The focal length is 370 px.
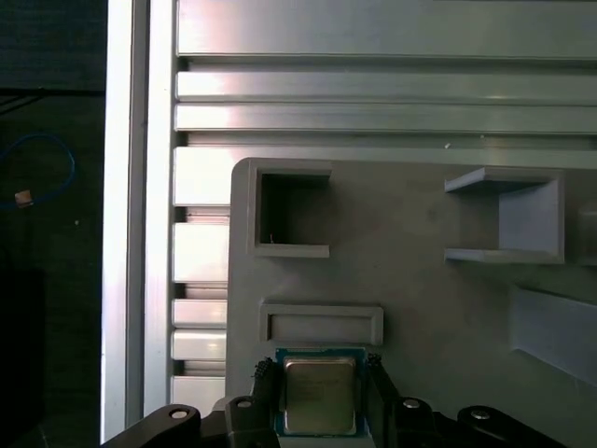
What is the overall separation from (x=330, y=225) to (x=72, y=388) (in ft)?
3.885

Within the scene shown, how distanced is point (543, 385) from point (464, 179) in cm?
11.4

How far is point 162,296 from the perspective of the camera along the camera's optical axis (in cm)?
19.3

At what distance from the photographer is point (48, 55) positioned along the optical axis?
108.2 centimetres

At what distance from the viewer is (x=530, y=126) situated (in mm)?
193

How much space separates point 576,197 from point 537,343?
7.8cm

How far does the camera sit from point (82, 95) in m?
1.045

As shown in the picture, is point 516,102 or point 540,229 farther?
point 516,102

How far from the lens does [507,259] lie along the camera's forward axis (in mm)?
145

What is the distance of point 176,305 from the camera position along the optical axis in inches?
7.59

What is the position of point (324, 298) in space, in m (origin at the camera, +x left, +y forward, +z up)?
(-0.013, 0.184, -0.035)

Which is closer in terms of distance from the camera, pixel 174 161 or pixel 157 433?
pixel 157 433

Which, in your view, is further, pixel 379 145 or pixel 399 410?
pixel 379 145

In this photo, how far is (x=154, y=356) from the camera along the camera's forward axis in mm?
192

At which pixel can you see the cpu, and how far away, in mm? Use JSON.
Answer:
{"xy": [319, 398], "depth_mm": 146}

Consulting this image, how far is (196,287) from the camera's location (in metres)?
0.195

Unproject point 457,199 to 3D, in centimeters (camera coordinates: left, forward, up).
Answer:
(-8.0, 18.5, 1.5)

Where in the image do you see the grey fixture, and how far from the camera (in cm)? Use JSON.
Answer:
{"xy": [438, 308], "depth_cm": 18.4}

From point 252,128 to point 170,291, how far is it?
0.096 meters
